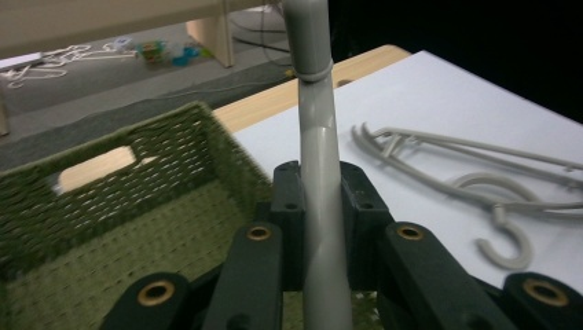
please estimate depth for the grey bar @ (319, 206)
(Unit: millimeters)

Estimated at 93 millimetres.

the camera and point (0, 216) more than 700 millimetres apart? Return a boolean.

false

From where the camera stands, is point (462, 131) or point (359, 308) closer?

Point (359, 308), by the look of it.

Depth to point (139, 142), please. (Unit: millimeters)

Somewhere near 335 millimetres.

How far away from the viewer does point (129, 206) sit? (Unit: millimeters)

About 366 millimetres.

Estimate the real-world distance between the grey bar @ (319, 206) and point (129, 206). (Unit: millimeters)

I'd say 346 millimetres.

